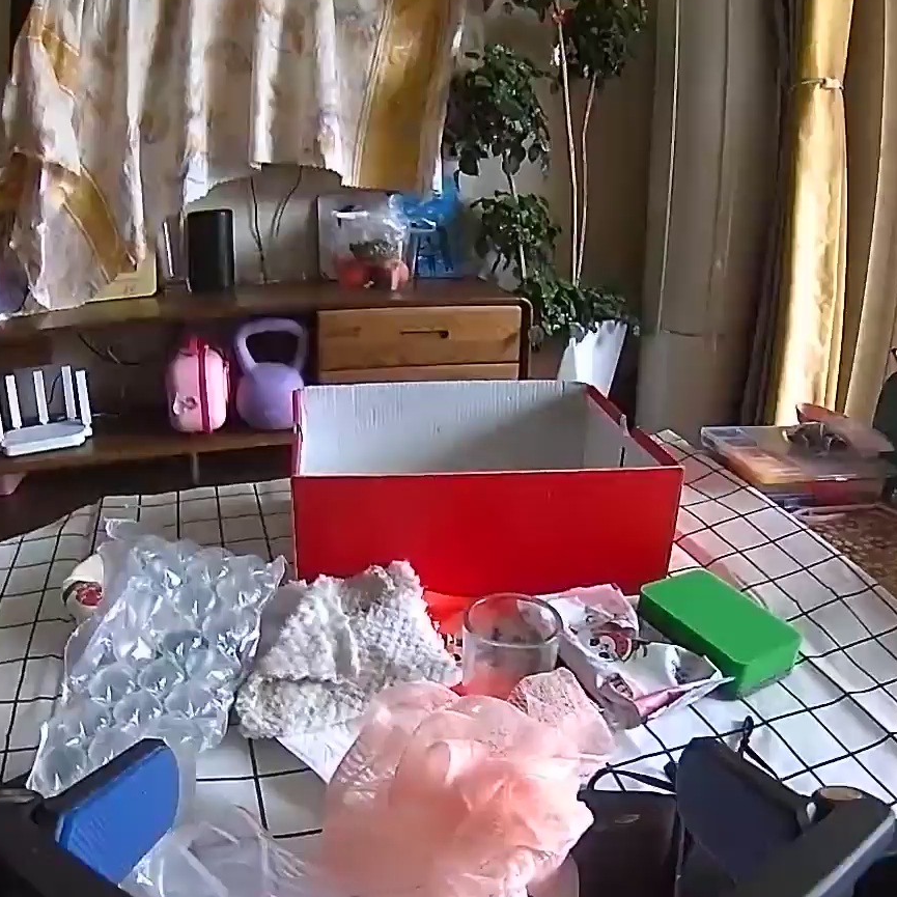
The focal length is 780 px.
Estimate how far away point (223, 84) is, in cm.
157.5
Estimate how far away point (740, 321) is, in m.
1.86
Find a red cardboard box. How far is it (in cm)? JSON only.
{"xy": [491, 484], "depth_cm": 51.2}
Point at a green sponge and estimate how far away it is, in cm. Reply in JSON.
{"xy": [693, 611], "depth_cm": 50.5}
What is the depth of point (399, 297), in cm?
178.6
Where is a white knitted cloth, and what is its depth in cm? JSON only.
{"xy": [353, 639], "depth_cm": 46.0}
